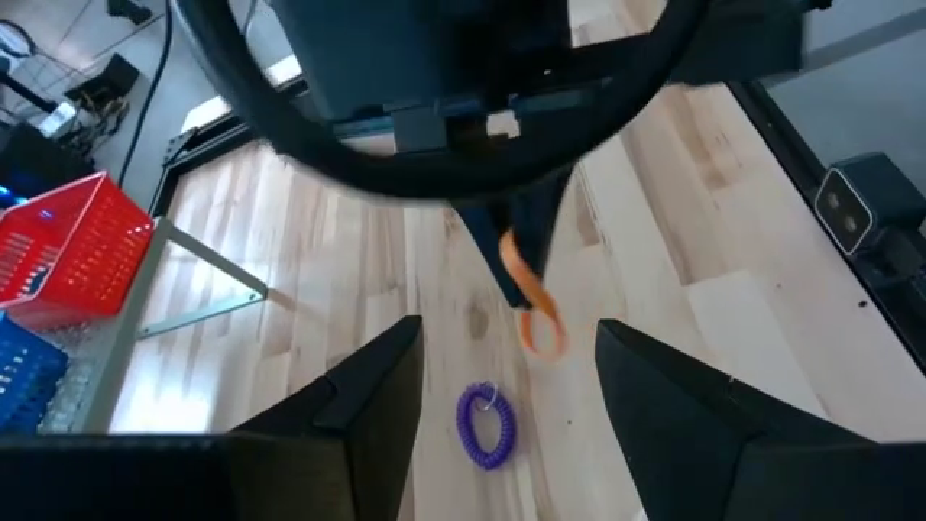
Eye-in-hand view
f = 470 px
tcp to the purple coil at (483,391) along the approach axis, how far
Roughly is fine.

Estimated 0.20 m.

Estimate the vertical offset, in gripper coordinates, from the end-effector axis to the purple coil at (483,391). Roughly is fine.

You'd move 0.15 m down.

